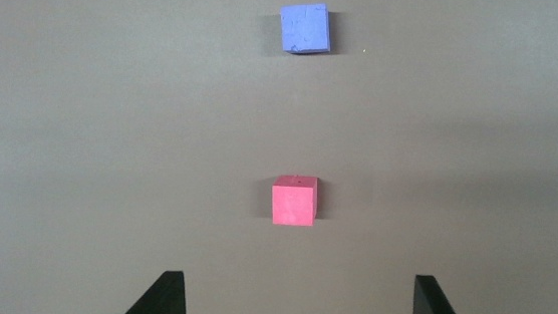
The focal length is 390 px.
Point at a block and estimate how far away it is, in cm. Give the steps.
Position in the image: (304, 22)
Edges: (304, 4), (306, 53)
Apparent span = sqrt((306 - 304)^2 + (53 - 4)^2) = 49 px
Actual span ≈ 6.4 cm
Depth = focal length * actual span / apparent span = 390 * 6.4 / 49 = 50.9 cm
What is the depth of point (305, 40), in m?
0.523
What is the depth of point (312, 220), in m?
0.570
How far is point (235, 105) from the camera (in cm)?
60.6
